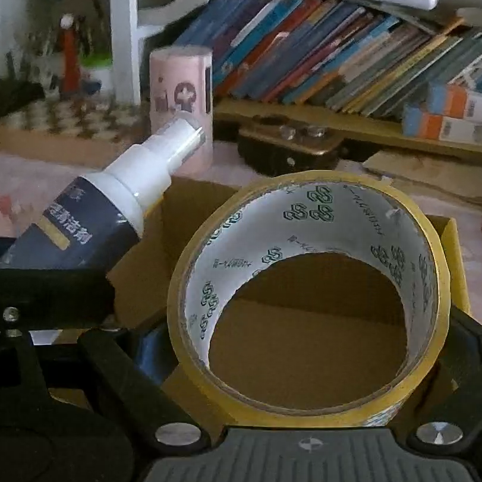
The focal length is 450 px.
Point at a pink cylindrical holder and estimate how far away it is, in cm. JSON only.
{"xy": [180, 71], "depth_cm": 51.1}
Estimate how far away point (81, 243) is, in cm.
13.1
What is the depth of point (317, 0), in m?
0.646
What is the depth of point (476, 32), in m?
0.631
